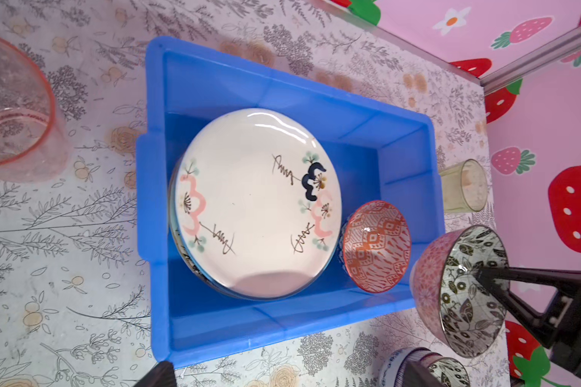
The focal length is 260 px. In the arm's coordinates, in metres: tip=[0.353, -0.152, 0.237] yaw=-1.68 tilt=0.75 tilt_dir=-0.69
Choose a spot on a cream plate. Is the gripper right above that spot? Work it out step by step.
Cream plate: at (257, 185)
Going straight down, the gripper lands at: (197, 304)
Gap right in the image ≈ 0.055 m
Gap up in the image ≈ 0.127 m
Image right, in the arm's axes = (cos(yaw), sin(yaw)) = (cos(-1.68), sin(-1.68)) = (-0.109, -0.994)
Image up, in the arm's axes = (-sin(yaw), cos(yaw)) = (0.994, -0.109)
Move = gap right × image right + gap up × image up = 0.055 × (-0.109, -0.994) + 0.127 × (0.994, -0.109) = (0.120, -0.069) m
Target = tip + move = (0.353, -0.152) + (0.120, -0.069) = (0.473, -0.221) m
Distance to move = √(0.120² + (-0.069)²) = 0.138 m
Lined up (within 0.02 m)? 0.138 ≥ 0.02, so no
